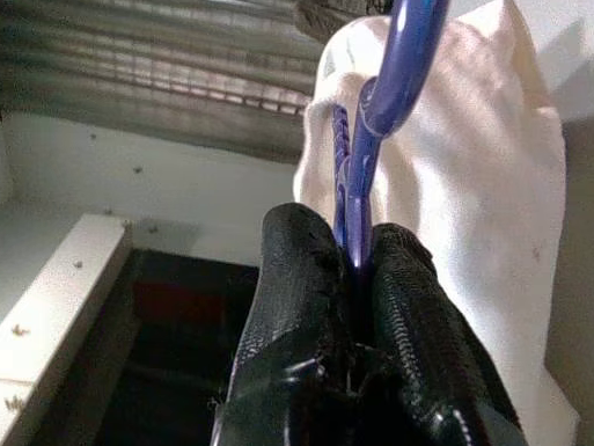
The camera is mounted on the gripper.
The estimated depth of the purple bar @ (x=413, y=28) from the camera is 0.06 m.
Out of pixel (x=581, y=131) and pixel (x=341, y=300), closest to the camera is pixel (x=341, y=300).
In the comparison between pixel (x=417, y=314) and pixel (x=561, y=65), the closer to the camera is pixel (x=417, y=314).
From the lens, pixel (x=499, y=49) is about 0.22 m away.
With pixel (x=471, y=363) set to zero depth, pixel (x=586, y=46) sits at 0.18 m.
